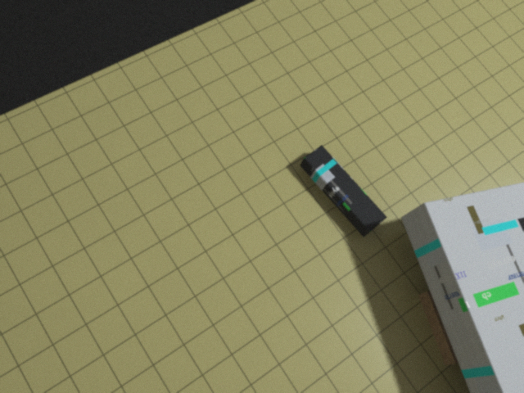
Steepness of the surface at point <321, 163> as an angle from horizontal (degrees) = 0
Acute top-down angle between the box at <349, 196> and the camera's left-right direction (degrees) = 50
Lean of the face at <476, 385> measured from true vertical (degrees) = 10
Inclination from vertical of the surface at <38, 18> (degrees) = 90
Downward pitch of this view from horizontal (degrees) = 68
